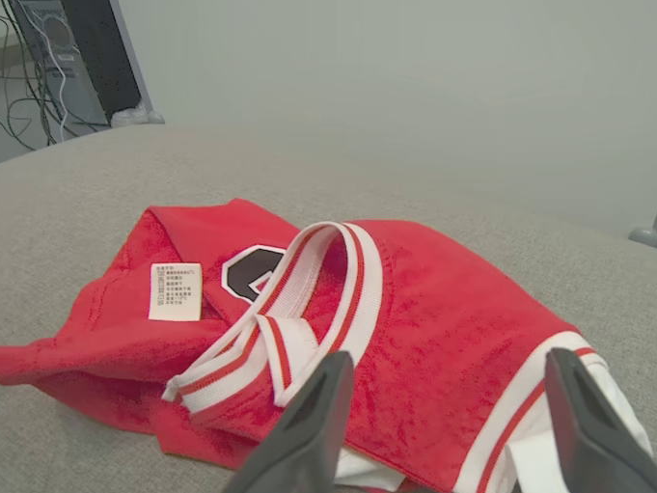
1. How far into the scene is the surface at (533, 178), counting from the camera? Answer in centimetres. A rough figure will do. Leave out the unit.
67
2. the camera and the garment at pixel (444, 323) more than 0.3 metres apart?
No.
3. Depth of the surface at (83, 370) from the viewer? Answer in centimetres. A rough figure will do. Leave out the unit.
22
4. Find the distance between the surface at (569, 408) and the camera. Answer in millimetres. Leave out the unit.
77
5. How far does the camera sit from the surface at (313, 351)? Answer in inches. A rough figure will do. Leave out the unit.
8
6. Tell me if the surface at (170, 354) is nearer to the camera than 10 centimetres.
No.
